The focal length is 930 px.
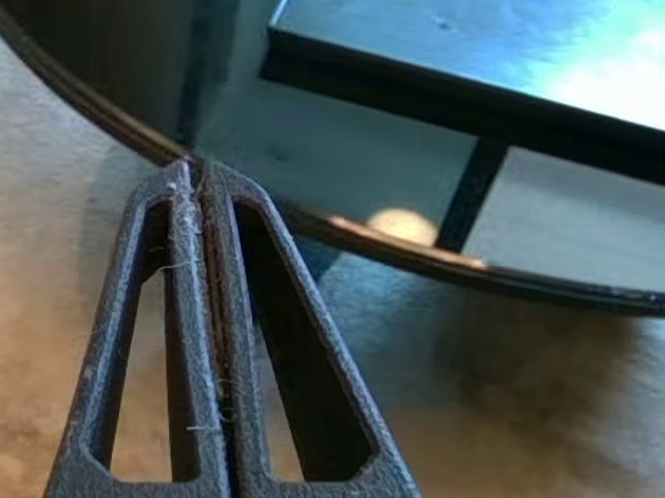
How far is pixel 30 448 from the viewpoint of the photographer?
860 millimetres

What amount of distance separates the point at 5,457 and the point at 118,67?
17.74 inches

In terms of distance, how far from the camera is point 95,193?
1104 millimetres

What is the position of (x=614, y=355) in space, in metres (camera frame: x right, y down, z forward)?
(0.292, 0.116, 1.101)

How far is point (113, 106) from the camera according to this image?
1.790 feet

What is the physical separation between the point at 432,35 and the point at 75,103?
0.250 meters

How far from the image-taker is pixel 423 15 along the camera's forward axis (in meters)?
0.676

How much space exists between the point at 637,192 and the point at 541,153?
0.056m

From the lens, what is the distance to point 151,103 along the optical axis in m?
0.557

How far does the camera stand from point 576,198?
57.5 cm

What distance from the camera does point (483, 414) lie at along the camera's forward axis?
100.8 centimetres

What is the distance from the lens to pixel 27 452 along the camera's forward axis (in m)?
0.856

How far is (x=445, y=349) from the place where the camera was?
105.4 cm

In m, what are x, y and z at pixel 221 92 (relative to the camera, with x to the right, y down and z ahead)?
(-0.070, -0.097, 0.579)

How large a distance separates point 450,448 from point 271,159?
517 mm

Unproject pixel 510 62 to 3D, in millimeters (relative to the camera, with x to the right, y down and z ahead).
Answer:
(112, -123, 655)
